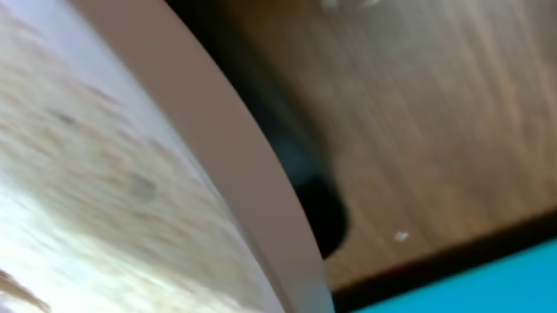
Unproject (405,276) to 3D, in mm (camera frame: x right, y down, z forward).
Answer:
(68, 64, 236)

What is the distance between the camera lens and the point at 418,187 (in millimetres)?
202

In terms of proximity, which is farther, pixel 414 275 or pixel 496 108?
pixel 414 275

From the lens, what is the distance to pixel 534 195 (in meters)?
0.199

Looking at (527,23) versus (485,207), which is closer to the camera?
(527,23)

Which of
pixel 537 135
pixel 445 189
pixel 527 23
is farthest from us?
pixel 445 189

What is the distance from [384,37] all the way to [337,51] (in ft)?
0.058

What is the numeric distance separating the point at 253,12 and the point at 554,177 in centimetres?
14.6

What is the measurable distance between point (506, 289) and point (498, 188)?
0.070 m

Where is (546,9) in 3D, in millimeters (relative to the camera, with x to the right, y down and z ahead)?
(94, -52, 154)

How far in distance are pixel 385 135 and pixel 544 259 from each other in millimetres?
112

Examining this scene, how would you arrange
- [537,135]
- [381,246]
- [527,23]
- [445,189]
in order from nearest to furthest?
[527,23] → [537,135] → [445,189] → [381,246]

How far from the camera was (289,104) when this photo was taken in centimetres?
18.6

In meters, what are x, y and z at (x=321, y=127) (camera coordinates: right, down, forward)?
(0.018, -0.012, 0.190)

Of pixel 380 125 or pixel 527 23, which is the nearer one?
pixel 527 23

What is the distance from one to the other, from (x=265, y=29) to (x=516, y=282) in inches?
7.12

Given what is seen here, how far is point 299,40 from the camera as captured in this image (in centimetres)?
17.1

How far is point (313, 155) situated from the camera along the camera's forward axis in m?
0.199

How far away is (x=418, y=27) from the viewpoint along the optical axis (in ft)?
0.536

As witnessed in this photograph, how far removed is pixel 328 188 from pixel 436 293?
91 mm

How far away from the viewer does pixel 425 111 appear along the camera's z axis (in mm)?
181

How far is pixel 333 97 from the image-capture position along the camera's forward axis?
18.2cm

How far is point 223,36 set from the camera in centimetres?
17.3
